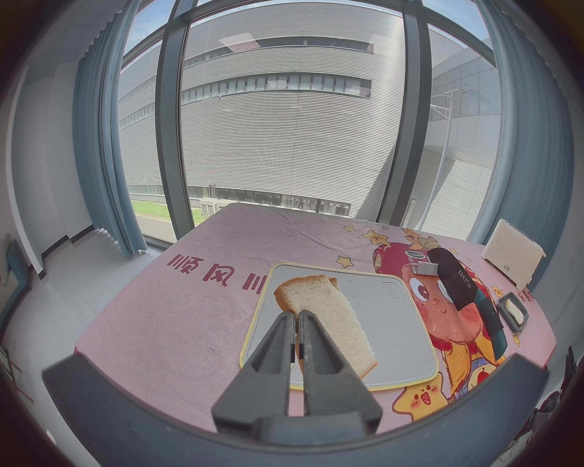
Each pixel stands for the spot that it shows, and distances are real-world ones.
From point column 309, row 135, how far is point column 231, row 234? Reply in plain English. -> Point column 309, row 135 and point column 231, row 234 are 65.6 cm apart.
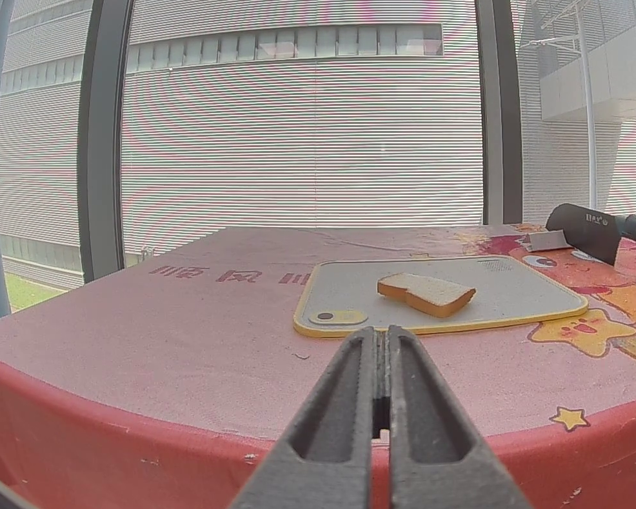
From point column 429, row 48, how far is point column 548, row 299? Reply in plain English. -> Point column 429, row 48 and point column 548, row 299 are 97.4 cm apart.
